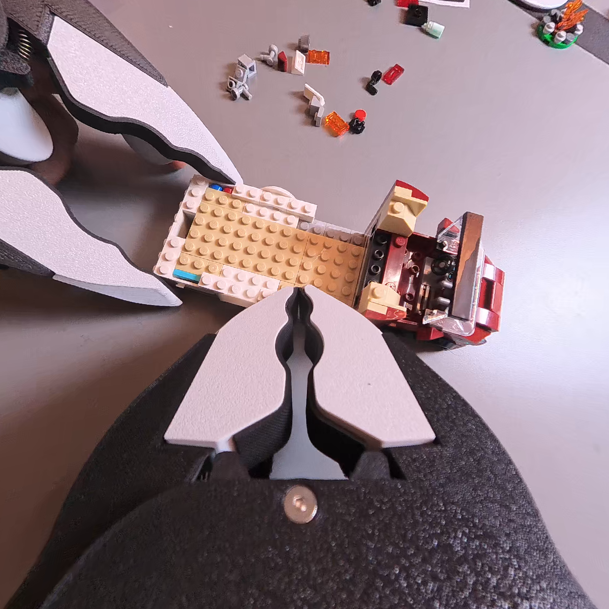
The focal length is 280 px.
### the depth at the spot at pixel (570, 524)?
~156mm.

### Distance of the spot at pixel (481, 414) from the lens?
~166mm.

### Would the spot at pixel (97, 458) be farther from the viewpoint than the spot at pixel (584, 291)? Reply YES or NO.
NO.

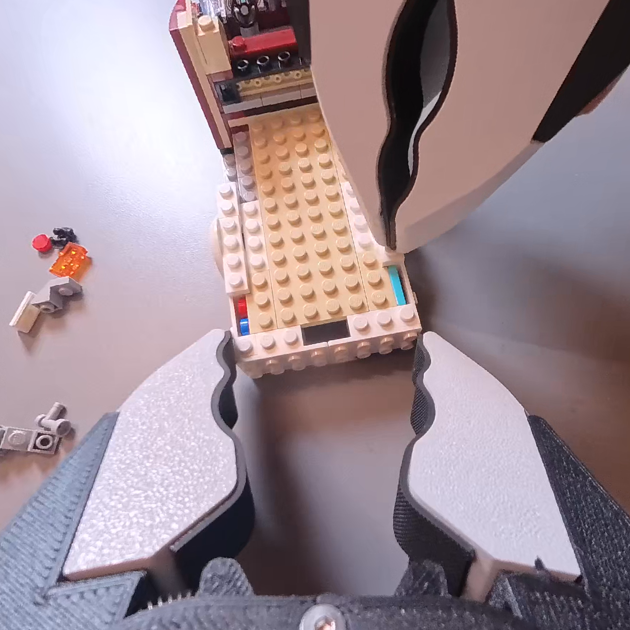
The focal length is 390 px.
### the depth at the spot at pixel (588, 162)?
~175mm.

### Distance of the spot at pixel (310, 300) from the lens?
~141mm.

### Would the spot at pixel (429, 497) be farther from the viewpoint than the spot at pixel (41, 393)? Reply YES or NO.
NO.

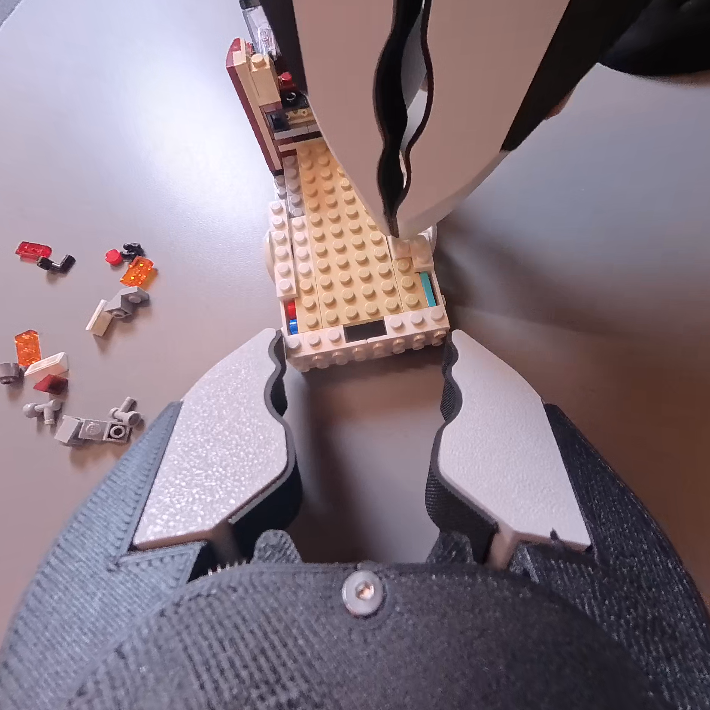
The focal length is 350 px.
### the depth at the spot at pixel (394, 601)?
~49mm.

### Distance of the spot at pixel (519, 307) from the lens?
~150mm.

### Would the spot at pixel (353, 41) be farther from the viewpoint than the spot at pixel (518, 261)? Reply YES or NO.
NO.

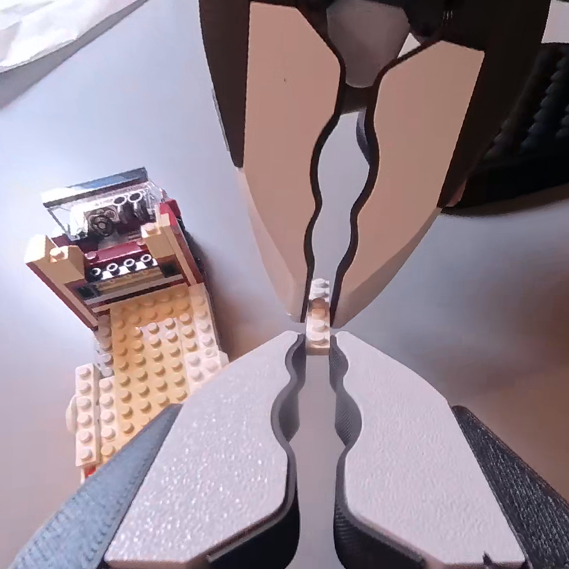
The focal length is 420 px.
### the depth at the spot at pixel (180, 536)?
~62mm.

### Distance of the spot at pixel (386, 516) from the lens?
~62mm.

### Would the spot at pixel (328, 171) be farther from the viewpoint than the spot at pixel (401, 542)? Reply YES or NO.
YES.

